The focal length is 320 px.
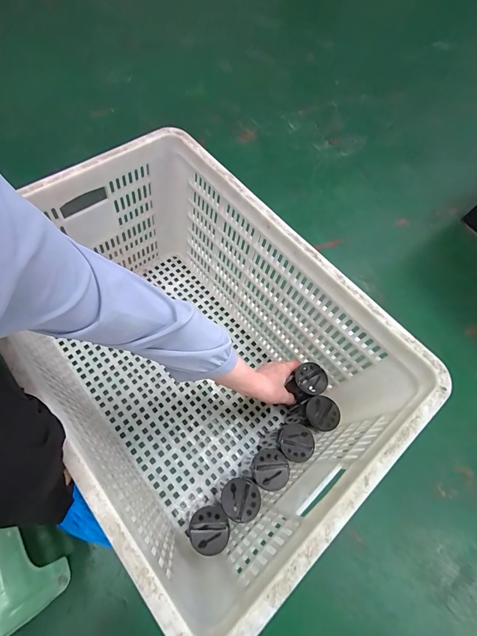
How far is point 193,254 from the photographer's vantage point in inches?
31.33

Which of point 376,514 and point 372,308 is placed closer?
point 372,308

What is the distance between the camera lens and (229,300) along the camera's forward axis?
2.630ft

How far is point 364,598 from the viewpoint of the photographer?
60.2 centimetres

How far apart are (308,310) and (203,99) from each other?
1144mm

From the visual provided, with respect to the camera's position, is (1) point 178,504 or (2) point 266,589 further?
(1) point 178,504

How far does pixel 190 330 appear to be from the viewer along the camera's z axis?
42.9cm

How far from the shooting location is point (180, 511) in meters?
0.608

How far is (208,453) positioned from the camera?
2.176ft

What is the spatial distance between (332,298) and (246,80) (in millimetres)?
1169

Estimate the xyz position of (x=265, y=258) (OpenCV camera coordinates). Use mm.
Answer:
(43, -107, 571)

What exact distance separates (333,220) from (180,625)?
3.301ft

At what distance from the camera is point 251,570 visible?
0.363 m

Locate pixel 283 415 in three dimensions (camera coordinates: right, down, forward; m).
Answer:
(0.094, 0.214, 0.718)

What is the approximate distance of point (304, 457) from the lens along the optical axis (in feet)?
1.830

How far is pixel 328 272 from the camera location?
0.478 m

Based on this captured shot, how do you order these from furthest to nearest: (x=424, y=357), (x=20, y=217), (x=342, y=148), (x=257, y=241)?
(x=342, y=148) → (x=257, y=241) → (x=424, y=357) → (x=20, y=217)

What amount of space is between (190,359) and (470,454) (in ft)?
2.203

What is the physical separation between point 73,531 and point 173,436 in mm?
232

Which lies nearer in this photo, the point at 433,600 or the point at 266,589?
the point at 266,589

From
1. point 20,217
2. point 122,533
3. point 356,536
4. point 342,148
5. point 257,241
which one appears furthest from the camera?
point 342,148

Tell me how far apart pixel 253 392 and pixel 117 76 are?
1.616 meters

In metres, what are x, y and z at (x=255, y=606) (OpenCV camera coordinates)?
(0.014, 0.264, 0.299)
